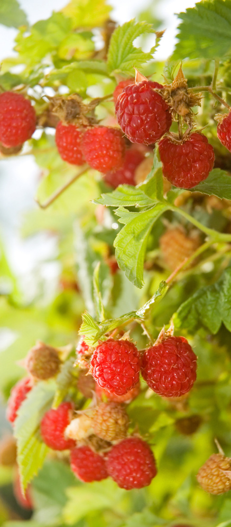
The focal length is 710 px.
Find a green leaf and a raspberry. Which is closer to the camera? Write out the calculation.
Green leaf: at (31, 430), depth ≈ 30.0 cm
Raspberry: at (142, 113), depth ≈ 23.3 cm
Compare the depths: 23.3 < 30.0
Answer: raspberry
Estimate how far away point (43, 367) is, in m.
0.292
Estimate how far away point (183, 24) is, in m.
0.250
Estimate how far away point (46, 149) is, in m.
0.341
